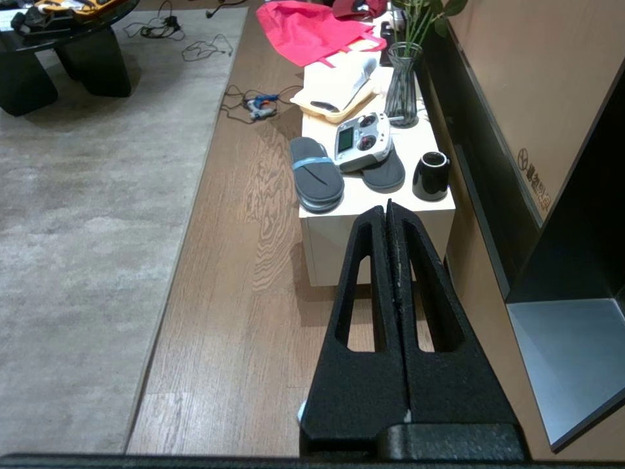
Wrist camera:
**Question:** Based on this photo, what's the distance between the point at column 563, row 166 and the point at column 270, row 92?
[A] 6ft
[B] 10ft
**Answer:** A

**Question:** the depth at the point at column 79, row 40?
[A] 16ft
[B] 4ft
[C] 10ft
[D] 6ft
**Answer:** D

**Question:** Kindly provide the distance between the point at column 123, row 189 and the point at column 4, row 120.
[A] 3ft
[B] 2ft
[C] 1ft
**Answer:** A

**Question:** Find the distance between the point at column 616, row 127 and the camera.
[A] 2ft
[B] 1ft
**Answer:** A

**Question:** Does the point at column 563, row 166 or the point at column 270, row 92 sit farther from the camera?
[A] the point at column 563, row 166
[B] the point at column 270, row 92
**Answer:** B

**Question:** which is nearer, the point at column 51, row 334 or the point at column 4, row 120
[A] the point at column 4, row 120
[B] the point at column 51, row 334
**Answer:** B

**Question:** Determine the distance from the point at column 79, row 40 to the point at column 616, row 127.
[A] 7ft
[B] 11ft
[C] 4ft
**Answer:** A

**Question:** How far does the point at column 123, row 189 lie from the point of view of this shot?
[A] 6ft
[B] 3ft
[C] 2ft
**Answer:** A

